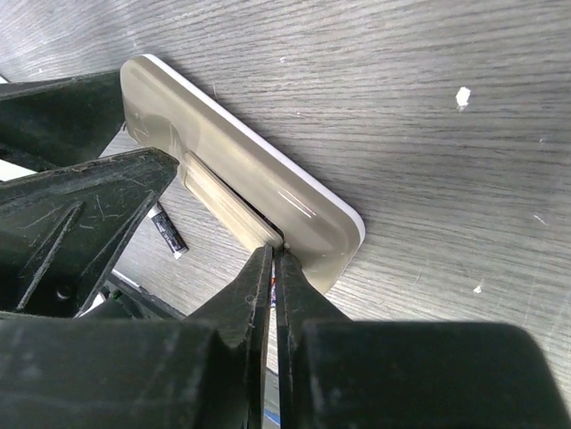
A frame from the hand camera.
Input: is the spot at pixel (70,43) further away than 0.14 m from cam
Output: yep
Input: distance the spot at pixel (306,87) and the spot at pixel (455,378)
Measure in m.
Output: Roughly 0.103 m.
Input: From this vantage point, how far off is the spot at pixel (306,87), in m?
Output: That's 0.120 m.
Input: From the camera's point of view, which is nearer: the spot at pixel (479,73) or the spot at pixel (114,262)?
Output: The spot at pixel (479,73) is closer.
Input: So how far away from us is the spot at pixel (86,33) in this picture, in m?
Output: Close to 0.193 m.
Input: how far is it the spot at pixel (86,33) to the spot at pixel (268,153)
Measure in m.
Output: My estimate is 0.129 m.
